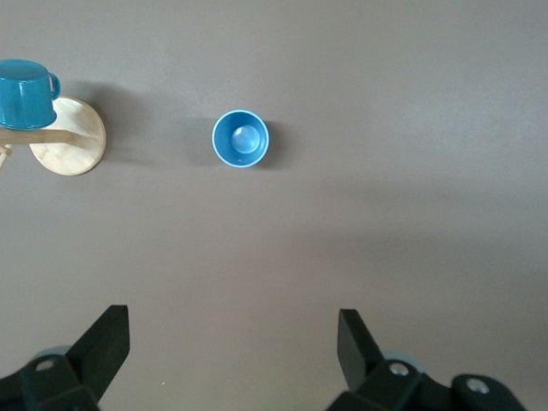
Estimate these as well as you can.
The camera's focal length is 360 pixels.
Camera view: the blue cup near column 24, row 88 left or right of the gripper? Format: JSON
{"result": "left"}
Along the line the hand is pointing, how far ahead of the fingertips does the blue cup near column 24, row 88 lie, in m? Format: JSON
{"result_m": 0.29}
